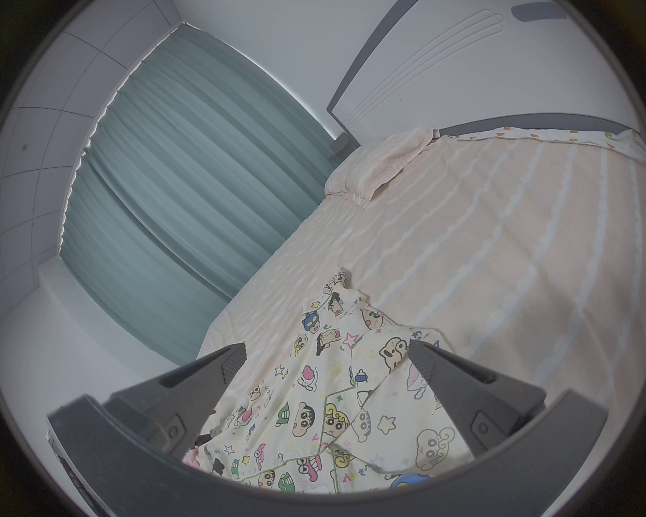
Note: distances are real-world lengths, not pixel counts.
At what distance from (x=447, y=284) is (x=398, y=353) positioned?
11.7cm

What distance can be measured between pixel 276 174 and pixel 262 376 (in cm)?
140.8

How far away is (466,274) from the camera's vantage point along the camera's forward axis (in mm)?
197

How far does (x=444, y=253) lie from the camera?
9.68 inches

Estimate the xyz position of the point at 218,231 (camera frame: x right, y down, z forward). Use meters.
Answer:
(-0.921, -0.240, 1.377)

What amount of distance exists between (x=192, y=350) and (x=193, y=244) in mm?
1466

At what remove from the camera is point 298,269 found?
0.666 meters

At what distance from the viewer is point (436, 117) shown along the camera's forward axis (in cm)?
45.9

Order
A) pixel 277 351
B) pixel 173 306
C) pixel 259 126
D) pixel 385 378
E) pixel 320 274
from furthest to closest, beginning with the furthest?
pixel 173 306 → pixel 259 126 → pixel 320 274 → pixel 277 351 → pixel 385 378

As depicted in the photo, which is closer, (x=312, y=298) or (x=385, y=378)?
(x=385, y=378)

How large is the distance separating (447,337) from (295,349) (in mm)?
285

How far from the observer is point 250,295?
97.3cm

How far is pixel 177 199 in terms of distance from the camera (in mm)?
1187

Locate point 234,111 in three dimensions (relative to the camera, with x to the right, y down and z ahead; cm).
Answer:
(-72.7, -119.3, 105.6)

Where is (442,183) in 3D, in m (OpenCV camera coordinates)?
(0.291, -0.184, 0.355)

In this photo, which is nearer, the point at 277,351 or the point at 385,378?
the point at 385,378

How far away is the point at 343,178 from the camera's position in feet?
2.506

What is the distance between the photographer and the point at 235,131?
112.5cm

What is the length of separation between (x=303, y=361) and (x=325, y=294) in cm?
15.5

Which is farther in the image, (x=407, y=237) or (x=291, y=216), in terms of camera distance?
(x=291, y=216)

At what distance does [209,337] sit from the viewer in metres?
1.122

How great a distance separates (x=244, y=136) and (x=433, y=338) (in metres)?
1.654

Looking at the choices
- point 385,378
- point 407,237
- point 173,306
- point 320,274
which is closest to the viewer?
point 385,378
